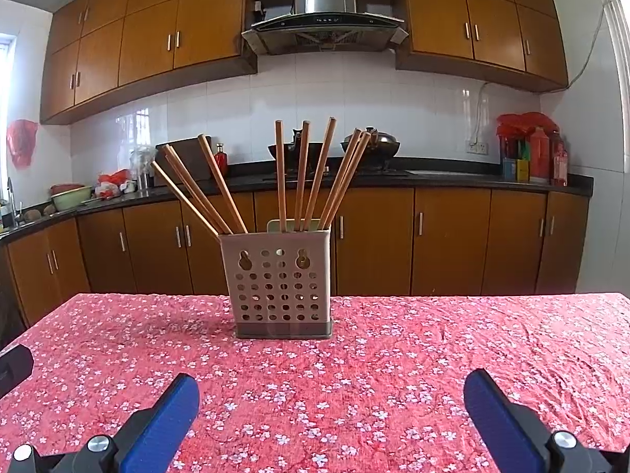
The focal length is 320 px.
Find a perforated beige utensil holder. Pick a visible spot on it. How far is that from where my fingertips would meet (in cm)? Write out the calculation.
Where the fingertips would meet: at (334, 370), depth ~ 12.9 cm
Perforated beige utensil holder: at (276, 274), depth ~ 37.3 cm
Ahead = object depth - fingertip depth = 37.3 - 12.9 = 24.4 cm
Right of the fingertips ~ -6.6 cm
Down from the fingertips ~ -4.6 cm
Straight-line distance = sqrt(ahead**2 + right**2 + down**2) = sqrt(24.4**2 + (-6.6)**2 + (-4.6)**2) = 25.7 cm
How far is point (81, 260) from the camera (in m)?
1.473
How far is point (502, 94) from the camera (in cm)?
169.8
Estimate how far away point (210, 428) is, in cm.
25.6
